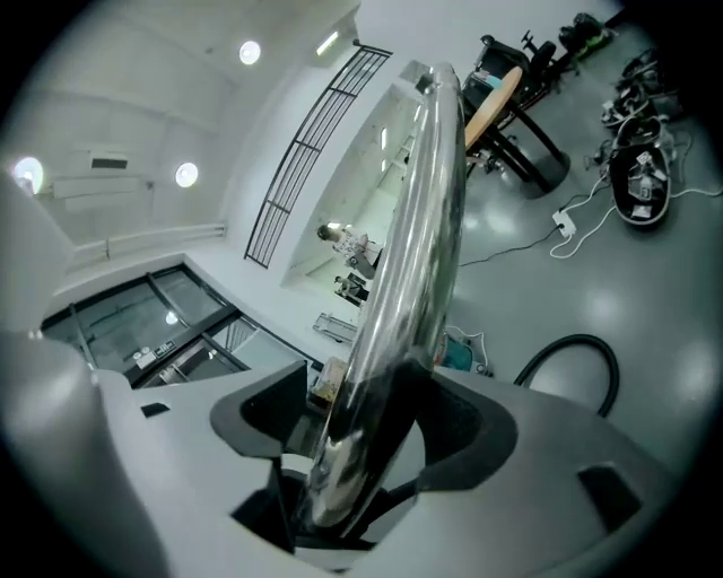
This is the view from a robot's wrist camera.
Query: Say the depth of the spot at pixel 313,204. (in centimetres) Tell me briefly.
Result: The spot at pixel 313,204 sits 342.8 centimetres from the camera.
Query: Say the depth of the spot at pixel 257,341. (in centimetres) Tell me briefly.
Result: The spot at pixel 257,341 sits 286.2 centimetres from the camera.
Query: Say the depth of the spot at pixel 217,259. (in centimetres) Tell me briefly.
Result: The spot at pixel 217,259 sits 346.8 centimetres from the camera.
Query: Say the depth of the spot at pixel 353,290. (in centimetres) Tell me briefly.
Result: The spot at pixel 353,290 sits 584.8 centimetres from the camera.
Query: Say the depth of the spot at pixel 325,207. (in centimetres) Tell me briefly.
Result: The spot at pixel 325,207 sits 401.0 centimetres from the camera.
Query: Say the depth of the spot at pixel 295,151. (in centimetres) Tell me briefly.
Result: The spot at pixel 295,151 sits 320.6 centimetres from the camera.
